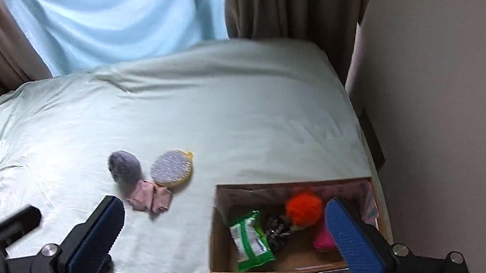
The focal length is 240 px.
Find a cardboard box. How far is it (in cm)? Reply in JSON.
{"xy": [299, 259], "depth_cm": 36.8}
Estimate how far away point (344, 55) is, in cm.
79.9
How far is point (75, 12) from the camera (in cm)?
86.6
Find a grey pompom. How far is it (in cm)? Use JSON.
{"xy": [124, 166], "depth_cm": 50.2}
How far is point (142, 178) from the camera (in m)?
0.536
